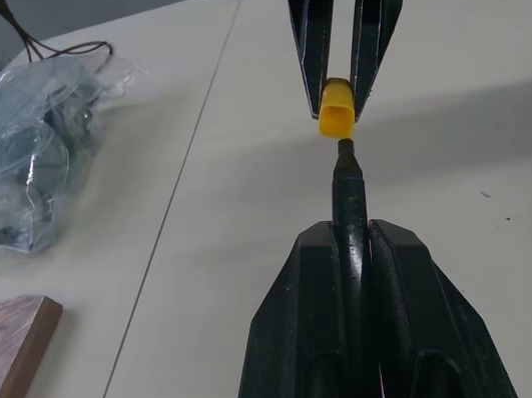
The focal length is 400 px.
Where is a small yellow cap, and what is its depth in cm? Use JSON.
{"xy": [336, 112], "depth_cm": 12.3}
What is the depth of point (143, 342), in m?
0.226
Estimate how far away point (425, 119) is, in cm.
27.7
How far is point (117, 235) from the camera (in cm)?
29.0
